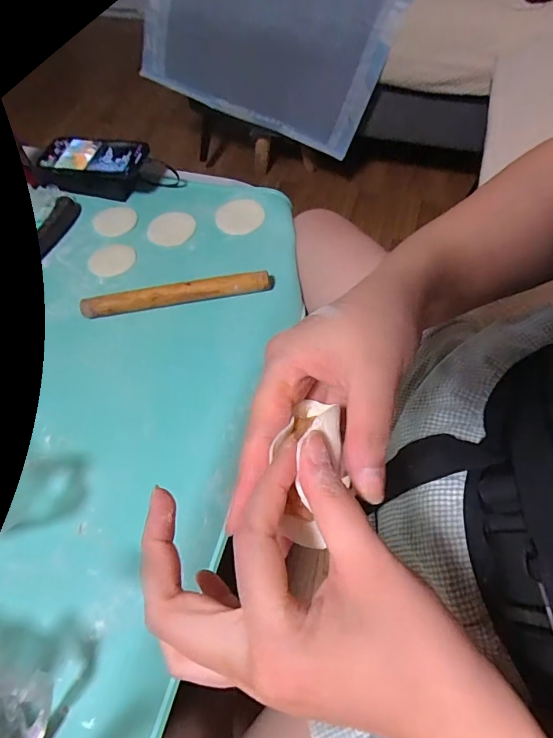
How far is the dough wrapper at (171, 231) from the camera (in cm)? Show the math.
Edges: (147, 229), (195, 229)
Real span across the view ~ 7.3 cm
Apparent span = 195 - 147 = 48 px
Focal length ~ 420 px
Depth = focal length * real span / apparent span = 420 * 7.3 / 48 = 63.9 cm
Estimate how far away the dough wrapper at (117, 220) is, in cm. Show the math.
Edges: (94, 229), (137, 214)
Real span across the view ~ 7.1 cm
Apparent span = sqrt((137 - 94)**2 + (229 - 214)**2) = 46 px
Depth = focal length * real span / apparent span = 420 * 7.1 / 46 = 64.8 cm
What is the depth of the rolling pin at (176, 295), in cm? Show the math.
Edges: (79, 309), (273, 278)
Real span across the view ~ 25.7 cm
Apparent span = sqrt((273 - 79)**2 + (309 - 278)**2) = 196 px
Depth = focal length * real span / apparent span = 420 * 25.7 / 196 = 55.1 cm
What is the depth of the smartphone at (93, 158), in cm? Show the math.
Edges: (41, 152), (144, 160)
Real span across the view ~ 15.7 cm
Apparent span = sqrt((144 - 41)**2 + (160 - 152)**2) = 103 px
Depth = focal length * real span / apparent span = 420 * 15.7 / 103 = 64.0 cm
